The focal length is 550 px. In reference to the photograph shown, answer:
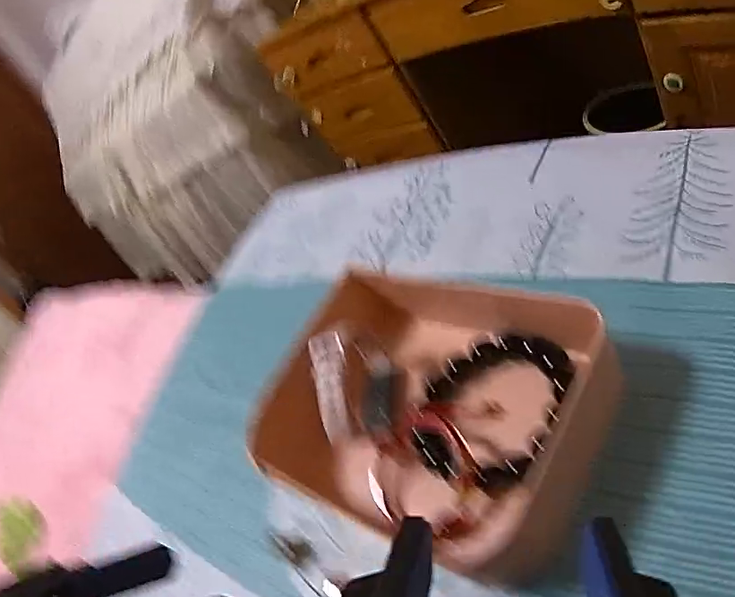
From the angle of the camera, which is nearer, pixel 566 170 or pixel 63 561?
pixel 566 170

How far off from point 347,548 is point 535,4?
863mm

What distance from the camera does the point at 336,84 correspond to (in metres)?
1.183

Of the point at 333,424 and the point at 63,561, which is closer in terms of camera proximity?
the point at 333,424

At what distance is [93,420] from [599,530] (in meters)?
0.994

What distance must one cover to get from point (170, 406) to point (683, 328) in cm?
42.2

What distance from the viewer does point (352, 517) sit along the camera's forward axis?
26.5 centimetres

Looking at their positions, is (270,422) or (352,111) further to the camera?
(352,111)

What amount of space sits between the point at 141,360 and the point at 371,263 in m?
0.640

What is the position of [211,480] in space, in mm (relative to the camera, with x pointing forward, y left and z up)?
(375, 118, -125)

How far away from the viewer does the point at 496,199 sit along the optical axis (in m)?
0.382

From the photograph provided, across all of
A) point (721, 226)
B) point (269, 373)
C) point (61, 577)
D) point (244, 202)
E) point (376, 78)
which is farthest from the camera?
point (244, 202)

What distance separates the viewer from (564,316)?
0.236 meters

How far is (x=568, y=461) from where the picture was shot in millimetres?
200

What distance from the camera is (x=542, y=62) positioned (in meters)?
1.232

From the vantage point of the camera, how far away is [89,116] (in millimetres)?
1827

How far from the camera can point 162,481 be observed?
41.4cm

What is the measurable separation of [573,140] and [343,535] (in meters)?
0.315

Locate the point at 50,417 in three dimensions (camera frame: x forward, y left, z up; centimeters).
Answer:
(108.8, 74.2, -22.6)

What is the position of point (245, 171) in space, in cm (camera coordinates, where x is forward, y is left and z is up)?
(143.3, 33.7, 34.3)

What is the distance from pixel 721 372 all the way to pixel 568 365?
0.240ft

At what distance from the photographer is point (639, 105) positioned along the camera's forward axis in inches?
41.93

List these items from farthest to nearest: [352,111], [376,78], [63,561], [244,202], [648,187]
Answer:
[244,202] → [352,111] → [376,78] → [63,561] → [648,187]
